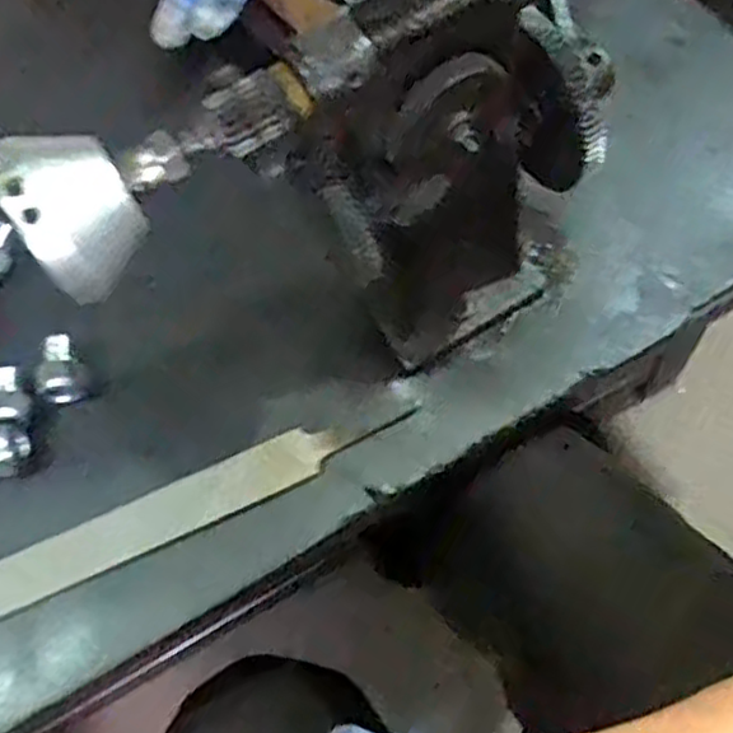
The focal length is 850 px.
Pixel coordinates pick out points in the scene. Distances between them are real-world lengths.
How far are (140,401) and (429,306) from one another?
0.15 metres

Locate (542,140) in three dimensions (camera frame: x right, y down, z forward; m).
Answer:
(0.073, -0.094, 0.347)

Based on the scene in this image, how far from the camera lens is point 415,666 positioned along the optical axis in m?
0.82

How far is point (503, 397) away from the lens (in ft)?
1.31

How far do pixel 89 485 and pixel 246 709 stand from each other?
17.9 cm

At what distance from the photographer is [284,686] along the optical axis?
528 millimetres

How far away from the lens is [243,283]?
411mm

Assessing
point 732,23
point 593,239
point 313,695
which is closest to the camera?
point 593,239

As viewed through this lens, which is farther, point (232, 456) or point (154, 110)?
point (154, 110)

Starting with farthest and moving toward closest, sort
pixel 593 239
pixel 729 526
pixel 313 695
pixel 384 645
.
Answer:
pixel 729 526, pixel 384 645, pixel 313 695, pixel 593 239

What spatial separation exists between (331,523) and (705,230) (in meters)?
0.24

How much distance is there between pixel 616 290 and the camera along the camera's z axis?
417 millimetres

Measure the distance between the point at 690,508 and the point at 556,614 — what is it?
685mm

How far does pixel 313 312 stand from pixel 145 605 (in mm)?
153

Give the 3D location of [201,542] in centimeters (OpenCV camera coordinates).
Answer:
(-7.4, 7.9, 38.4)

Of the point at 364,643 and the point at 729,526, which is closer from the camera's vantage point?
the point at 364,643

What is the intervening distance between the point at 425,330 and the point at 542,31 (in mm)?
148

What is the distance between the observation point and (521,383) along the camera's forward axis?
400 mm

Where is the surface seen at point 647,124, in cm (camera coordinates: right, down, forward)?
(15.2, -13.1, 45.1)

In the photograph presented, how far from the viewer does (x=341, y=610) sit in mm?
821

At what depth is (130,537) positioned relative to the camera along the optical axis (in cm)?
38.3

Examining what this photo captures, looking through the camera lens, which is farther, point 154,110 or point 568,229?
point 154,110

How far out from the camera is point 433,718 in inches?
32.03
